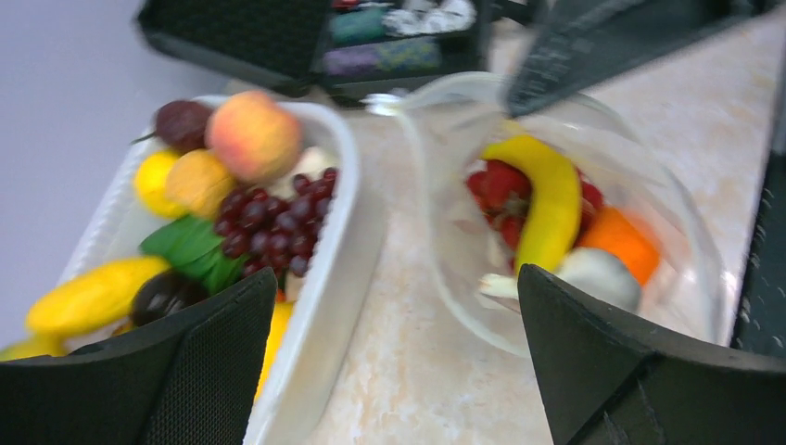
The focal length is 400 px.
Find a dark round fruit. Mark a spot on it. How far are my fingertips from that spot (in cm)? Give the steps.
Where the fingertips would meet: at (399, 274), depth ≈ 14.9 cm
Dark round fruit: at (235, 243), depth ≈ 34.3 cm
Forward = object depth - fingertip depth = 34.3 - 14.9 = 19.4 cm
Right of the fingertips ≈ -14.0 cm
Down from the fingertips ≈ -0.1 cm
Total distance = √(forward² + right² + down²) = √(19.4² + (-14.0)² + (-0.1)²) = 23.9 cm
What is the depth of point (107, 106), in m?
0.53
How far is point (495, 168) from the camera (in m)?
0.35
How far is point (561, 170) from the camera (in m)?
0.30
